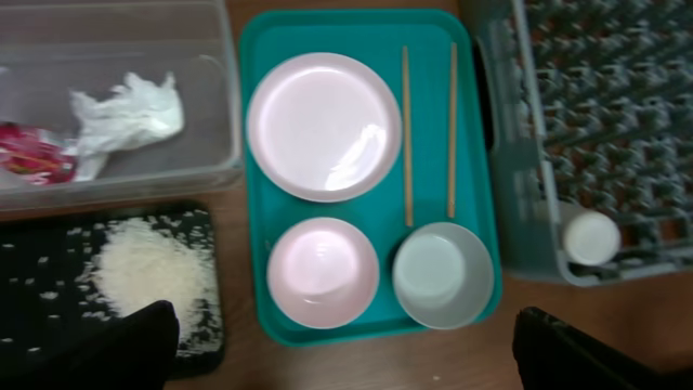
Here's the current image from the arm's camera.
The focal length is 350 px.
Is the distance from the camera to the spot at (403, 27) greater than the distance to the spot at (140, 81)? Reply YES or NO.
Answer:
YES
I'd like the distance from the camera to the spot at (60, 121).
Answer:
~405 millimeters
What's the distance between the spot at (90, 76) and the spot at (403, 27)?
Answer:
~395 millimeters
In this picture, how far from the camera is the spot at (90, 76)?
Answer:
~413 millimeters
